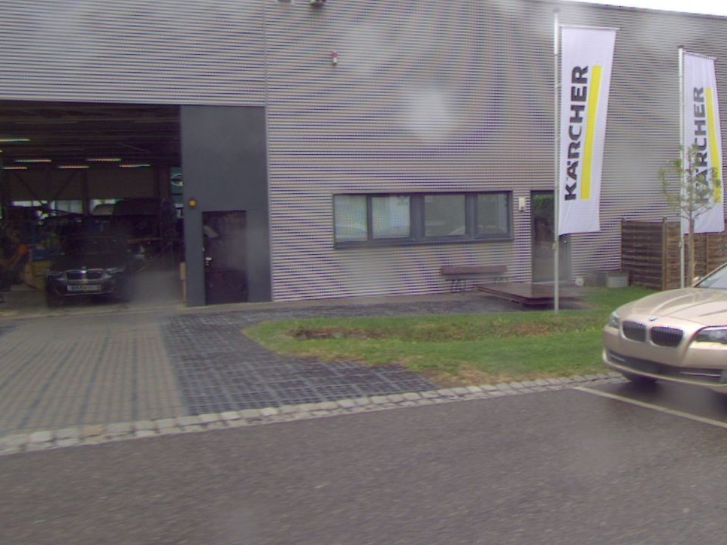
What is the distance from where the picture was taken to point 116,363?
28.3 feet

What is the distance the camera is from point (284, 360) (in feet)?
28.7

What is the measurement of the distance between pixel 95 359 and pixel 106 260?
10.2 m

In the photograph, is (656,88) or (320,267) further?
(656,88)

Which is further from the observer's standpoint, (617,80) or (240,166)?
(617,80)

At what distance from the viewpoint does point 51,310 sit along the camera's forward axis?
55.6ft

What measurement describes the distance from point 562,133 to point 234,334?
24.8 ft

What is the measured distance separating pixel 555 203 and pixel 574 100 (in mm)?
2021

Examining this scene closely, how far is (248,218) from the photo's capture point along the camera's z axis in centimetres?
1798

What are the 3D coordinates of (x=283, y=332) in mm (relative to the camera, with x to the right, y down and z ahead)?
(-1101, 805, 10705)

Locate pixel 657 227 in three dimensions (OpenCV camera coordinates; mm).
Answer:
(7659, -1125, 18530)

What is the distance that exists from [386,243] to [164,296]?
553 centimetres

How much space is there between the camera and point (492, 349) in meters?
8.81

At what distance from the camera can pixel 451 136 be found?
19.2 meters

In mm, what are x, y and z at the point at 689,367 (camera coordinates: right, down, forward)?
(2925, 818, 6390)

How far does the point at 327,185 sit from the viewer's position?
18362 millimetres

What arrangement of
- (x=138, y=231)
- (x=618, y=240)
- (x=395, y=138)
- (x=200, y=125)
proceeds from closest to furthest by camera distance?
(x=200, y=125) < (x=395, y=138) < (x=618, y=240) < (x=138, y=231)

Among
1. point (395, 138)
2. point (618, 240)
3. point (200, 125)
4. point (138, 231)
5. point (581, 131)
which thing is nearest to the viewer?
point (581, 131)

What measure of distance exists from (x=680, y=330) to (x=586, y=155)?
8889mm

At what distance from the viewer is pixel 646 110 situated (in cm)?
2087

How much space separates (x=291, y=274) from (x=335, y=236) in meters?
1.41

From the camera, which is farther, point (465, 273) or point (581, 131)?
point (465, 273)

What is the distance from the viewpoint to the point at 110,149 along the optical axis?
121 feet
